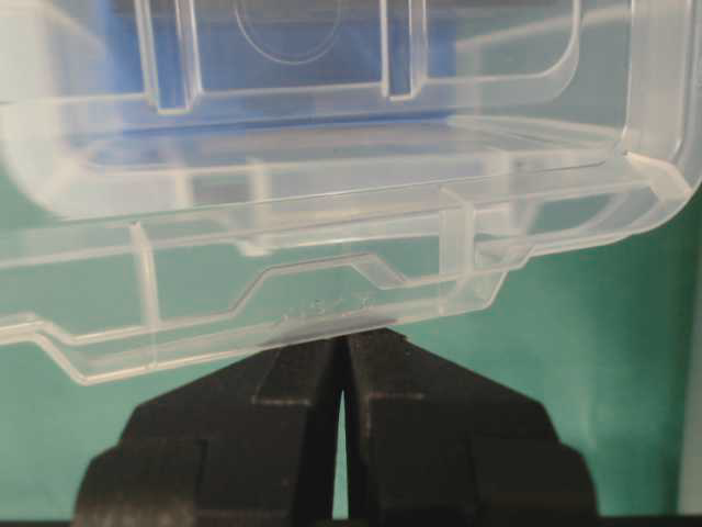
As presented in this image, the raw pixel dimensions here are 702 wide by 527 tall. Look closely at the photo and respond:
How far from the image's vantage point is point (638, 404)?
0.424 m

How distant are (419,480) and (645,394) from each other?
1.279 ft

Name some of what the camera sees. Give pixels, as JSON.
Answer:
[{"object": "lid", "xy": [319, 313]}]

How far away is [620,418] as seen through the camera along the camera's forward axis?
0.425 meters

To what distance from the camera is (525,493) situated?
0.244 ft

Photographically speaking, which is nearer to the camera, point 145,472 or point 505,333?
point 145,472

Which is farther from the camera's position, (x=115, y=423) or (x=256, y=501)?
(x=115, y=423)

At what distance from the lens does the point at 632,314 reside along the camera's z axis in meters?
0.412

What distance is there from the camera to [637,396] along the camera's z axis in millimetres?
423

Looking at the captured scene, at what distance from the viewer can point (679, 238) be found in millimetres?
409

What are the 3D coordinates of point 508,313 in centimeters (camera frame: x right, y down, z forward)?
(9.0, 2.2, 39.8)

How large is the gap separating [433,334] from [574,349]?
0.087 metres

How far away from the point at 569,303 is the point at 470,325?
0.060 meters

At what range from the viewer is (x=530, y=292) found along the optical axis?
1.306 ft

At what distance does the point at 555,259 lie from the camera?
39.7 cm

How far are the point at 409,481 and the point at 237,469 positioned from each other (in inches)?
0.73

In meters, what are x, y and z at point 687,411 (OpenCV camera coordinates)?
(0.207, 0.083, 0.432)

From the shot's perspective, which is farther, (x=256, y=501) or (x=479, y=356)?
(x=479, y=356)
